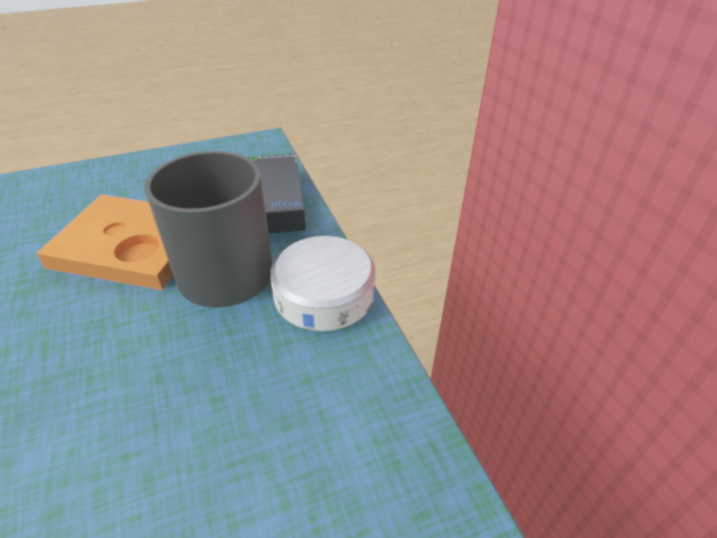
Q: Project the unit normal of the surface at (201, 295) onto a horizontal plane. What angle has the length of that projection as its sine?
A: 89 degrees
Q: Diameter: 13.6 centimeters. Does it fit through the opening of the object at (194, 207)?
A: Nope
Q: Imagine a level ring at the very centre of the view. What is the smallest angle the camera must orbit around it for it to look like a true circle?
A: 48 degrees
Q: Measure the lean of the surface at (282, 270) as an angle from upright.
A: 90 degrees
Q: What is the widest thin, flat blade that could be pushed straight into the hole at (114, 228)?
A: 2.1 centimeters
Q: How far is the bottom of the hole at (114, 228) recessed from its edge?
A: 0.4 centimeters
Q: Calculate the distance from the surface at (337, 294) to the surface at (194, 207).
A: 15.7 centimeters
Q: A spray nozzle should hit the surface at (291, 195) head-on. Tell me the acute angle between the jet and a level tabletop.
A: 90 degrees
